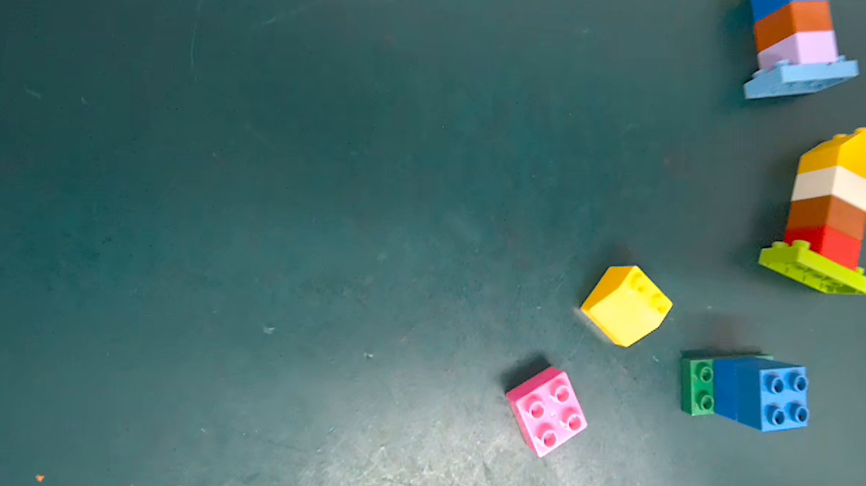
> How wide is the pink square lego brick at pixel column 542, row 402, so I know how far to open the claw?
1.3 inches
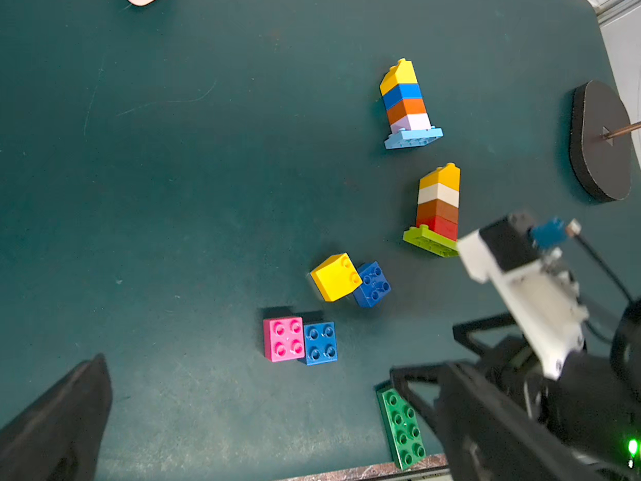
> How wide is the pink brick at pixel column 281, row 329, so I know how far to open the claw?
1.4 inches
